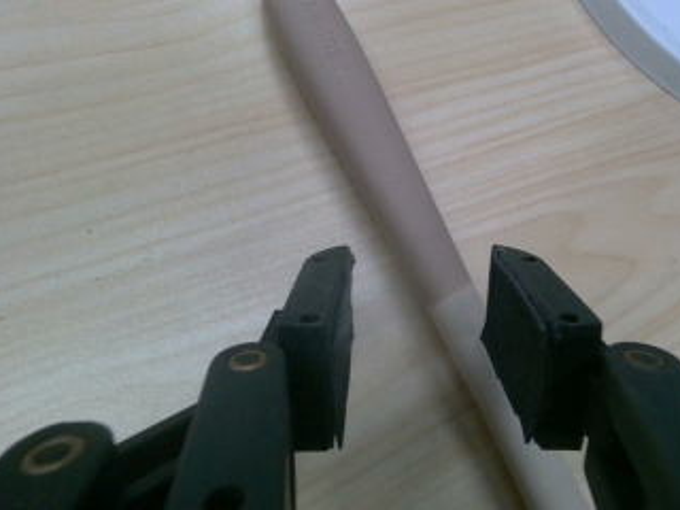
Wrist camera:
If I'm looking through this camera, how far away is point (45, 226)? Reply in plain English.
It's roughly 13.4 centimetres from the lens.
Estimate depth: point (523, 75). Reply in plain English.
It's roughly 16.4 centimetres from the lens.
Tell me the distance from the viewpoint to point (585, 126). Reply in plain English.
That's 15.9 centimetres.
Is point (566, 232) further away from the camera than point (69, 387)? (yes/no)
yes
